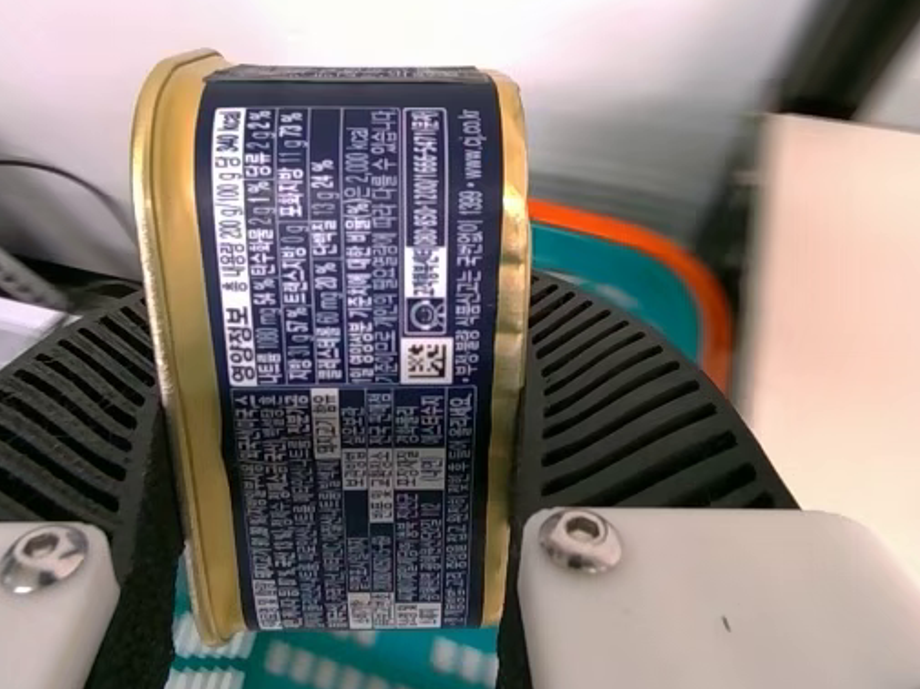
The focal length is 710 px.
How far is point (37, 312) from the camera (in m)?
0.690
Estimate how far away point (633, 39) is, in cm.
40.6
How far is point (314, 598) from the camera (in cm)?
10.8
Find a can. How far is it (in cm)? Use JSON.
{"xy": [350, 354], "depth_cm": 9.4}
